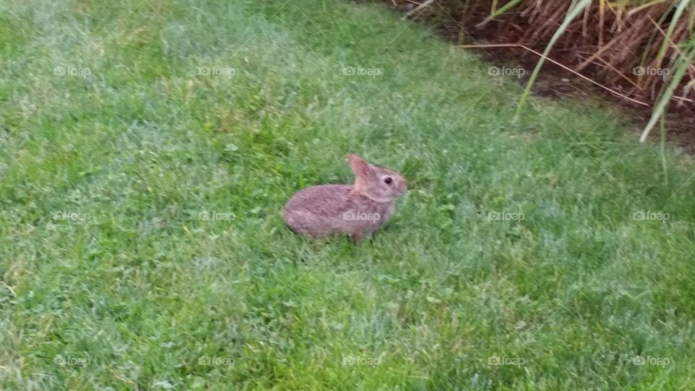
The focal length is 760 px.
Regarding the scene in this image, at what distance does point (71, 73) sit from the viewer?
16.0ft

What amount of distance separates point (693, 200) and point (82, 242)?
333 centimetres

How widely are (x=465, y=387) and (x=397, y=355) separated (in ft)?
1.02

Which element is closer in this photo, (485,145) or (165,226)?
(165,226)

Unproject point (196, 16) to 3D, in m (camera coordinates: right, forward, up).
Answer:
(-1.11, 5.56, 1.32)

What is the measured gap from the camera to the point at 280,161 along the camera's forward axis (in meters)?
4.31

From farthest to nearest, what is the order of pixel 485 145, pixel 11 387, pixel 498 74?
1. pixel 498 74
2. pixel 485 145
3. pixel 11 387

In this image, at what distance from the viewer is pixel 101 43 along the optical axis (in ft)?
17.0

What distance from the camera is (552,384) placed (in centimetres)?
308

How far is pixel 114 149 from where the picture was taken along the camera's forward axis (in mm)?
4277

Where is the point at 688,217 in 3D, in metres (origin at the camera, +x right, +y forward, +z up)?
(1.89, 4.19, -0.12)

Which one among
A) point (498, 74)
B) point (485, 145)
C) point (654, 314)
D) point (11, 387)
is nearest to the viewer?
point (11, 387)

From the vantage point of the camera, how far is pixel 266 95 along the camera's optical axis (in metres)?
4.82

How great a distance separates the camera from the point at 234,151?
14.2 ft

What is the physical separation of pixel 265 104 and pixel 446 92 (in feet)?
4.18

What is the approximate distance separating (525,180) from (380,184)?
98 centimetres

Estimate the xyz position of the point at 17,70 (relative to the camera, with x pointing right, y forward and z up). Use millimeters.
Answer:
(-2125, 4879, 805)

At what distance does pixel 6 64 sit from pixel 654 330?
13.7 feet

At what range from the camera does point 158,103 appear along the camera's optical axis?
4.66 meters

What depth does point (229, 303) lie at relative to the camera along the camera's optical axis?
3.34 m

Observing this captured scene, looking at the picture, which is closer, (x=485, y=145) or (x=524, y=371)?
(x=524, y=371)

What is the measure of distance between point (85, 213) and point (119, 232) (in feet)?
0.81

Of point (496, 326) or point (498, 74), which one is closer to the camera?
point (496, 326)
